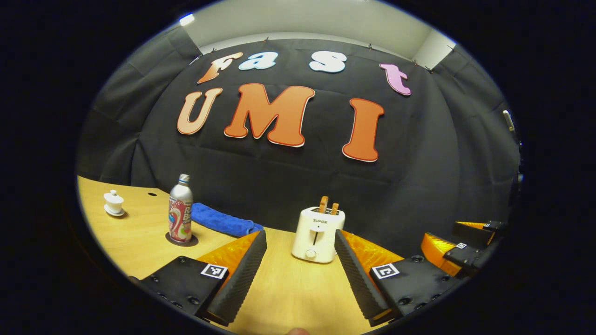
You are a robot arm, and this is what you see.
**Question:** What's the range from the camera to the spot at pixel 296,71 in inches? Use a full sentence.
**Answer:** In camera coordinates, the spot at pixel 296,71 has a depth of 24.3 in.

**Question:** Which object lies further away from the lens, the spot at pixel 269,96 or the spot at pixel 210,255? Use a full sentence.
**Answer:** Checking the spot at pixel 269,96 against the spot at pixel 210,255, the farther from the camera turns out to be the spot at pixel 269,96.

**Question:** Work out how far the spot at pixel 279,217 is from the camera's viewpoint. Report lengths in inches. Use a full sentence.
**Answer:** The camera sees the spot at pixel 279,217 at a depth of 24.3 in.

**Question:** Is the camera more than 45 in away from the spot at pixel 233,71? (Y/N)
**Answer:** N.

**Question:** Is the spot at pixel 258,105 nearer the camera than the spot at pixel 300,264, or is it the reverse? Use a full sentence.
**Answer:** Between the spot at pixel 258,105 and the spot at pixel 300,264, the one that comes first in depth is the spot at pixel 300,264.

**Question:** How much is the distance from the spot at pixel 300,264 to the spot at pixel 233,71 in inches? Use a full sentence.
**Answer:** distance from the spot at pixel 300,264 to the spot at pixel 233,71 is roughly 42.7 in

